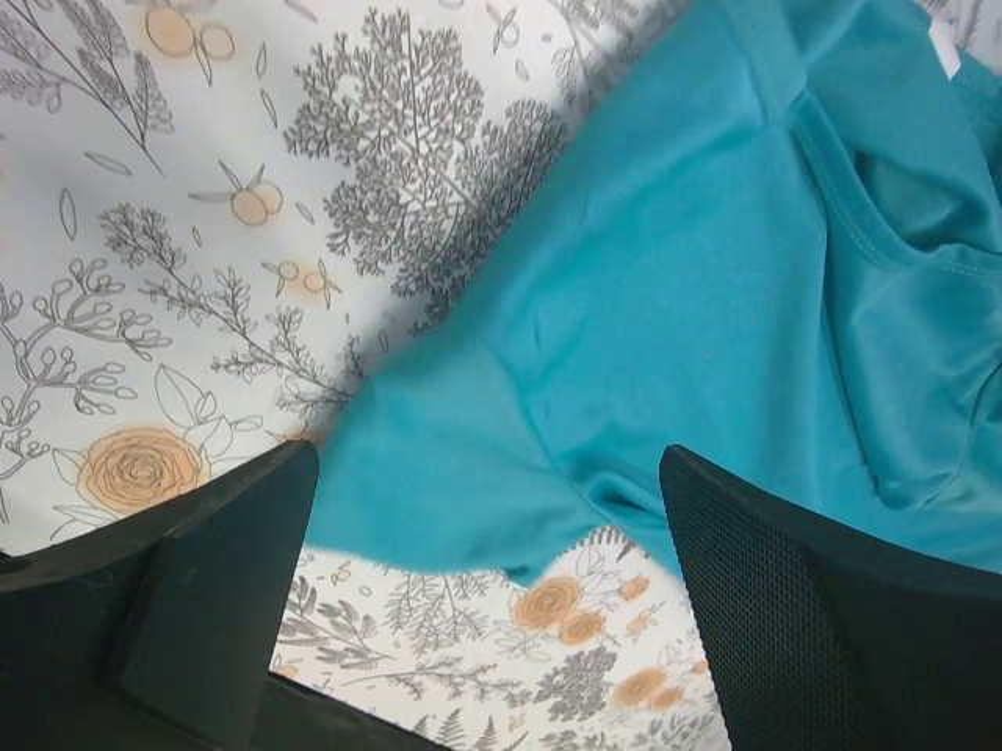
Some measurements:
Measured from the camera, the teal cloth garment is 0.258 m away.
